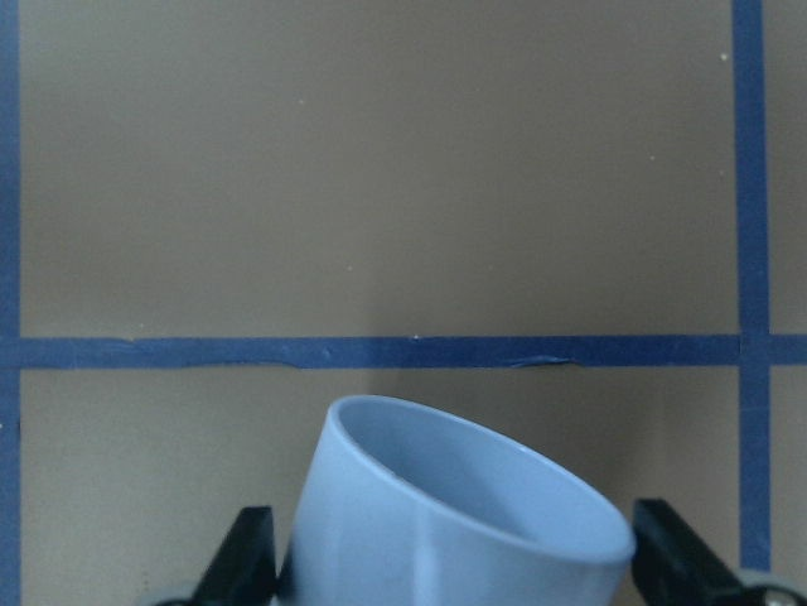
Q: What two moves in the plane normal to the approach direction would put the TCP in line with the cup @ x=441, y=505? Report lengths in inches. Use a full sentence.
A: To center the cup @ x=441, y=505 on the tool axis, the gripper moves 0.2in left and 0.8in up.
Q: The cup @ x=441, y=505 — depth? Report lengths in inches. Use a full sentence.
A: The cup @ x=441, y=505 sits 4.8in from the camera.
